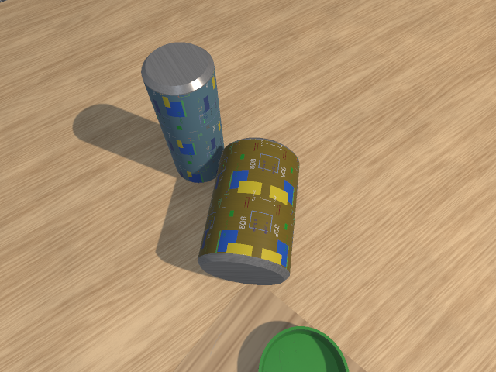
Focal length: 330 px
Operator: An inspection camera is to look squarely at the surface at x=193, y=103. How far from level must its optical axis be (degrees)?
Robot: 0°
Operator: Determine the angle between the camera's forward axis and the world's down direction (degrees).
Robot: 28°
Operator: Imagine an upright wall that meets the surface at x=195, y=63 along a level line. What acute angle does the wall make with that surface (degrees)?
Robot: 90°
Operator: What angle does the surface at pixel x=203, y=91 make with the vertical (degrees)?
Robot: 0°
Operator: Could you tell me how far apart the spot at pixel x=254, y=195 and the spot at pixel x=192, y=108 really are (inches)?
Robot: 3.1 inches
